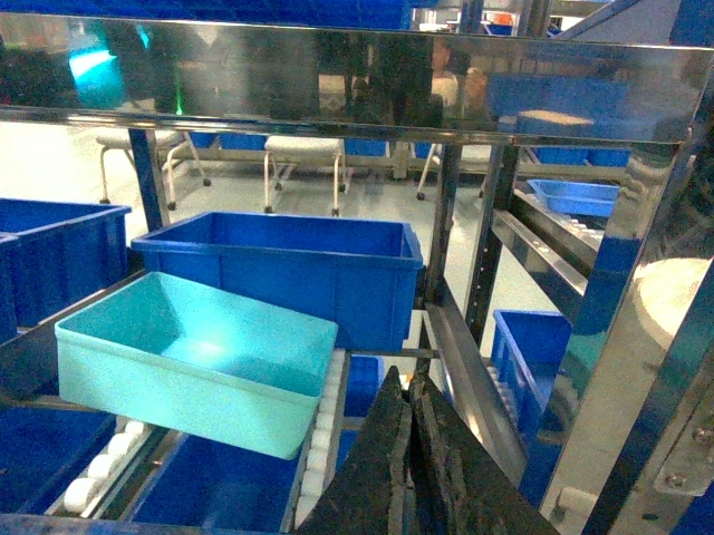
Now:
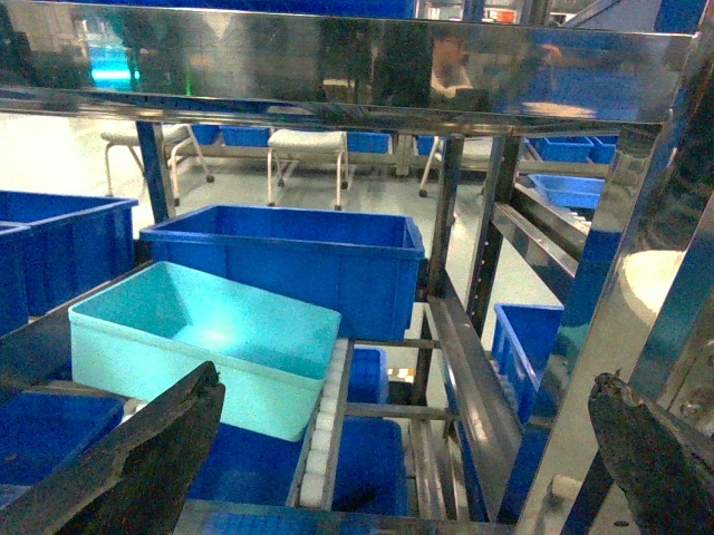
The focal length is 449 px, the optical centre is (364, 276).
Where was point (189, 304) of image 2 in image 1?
[181, 316]
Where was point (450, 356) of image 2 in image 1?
[449, 366]
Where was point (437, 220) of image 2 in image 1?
[436, 225]
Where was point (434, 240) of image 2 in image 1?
[432, 246]
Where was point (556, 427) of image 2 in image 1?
[562, 457]
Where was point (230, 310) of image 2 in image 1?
[224, 321]
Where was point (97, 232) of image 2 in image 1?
[88, 240]
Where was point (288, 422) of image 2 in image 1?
[282, 441]
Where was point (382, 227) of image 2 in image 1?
[379, 235]
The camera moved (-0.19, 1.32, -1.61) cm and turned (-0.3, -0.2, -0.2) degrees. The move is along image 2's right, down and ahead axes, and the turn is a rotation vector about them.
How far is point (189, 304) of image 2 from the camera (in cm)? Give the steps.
Same point in image 1: (181, 316)
Lens distortion: small
Without the rotation = (181, 316) rotated by (0.3, 0.2, 0.2) degrees = (183, 313)
Parallax in y = 313 - 304 = 9 px, too small to triangulate
Depth by eye: about 77.2 cm
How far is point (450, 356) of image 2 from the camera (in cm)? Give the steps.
Same point in image 1: (449, 366)
Lens distortion: small
Without the rotation = (449, 366) rotated by (0.3, 0.2, 0.2) degrees = (450, 364)
Parallax in y = 364 - 356 = 8 px, too small to triangulate
Depth by eye: about 75.7 cm
